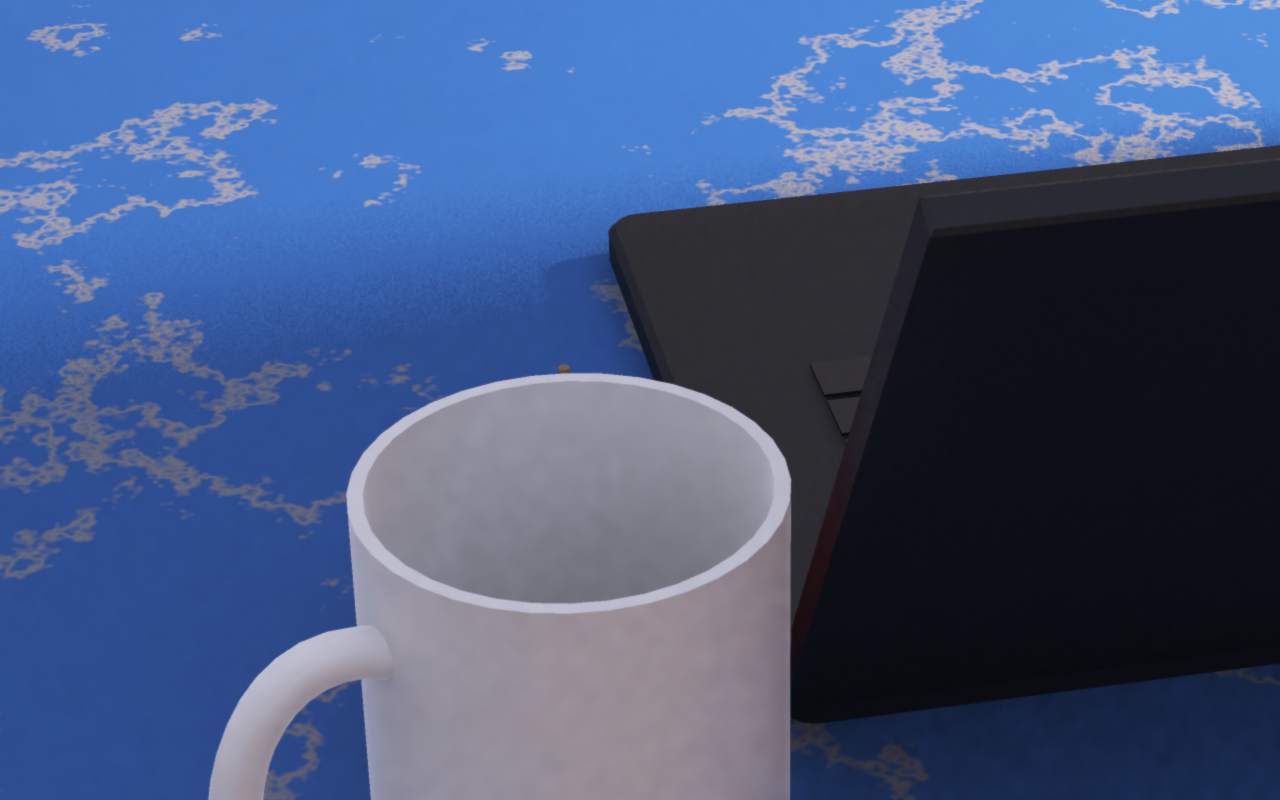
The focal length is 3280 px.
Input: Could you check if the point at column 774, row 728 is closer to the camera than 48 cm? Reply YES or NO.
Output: NO
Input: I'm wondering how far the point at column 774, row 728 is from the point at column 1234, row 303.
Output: 11.8 cm
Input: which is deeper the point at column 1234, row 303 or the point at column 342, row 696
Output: The point at column 342, row 696
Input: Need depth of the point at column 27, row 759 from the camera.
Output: 72.7 cm
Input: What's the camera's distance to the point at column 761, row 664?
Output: 60.4 cm
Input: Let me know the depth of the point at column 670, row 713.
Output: 59.0 cm
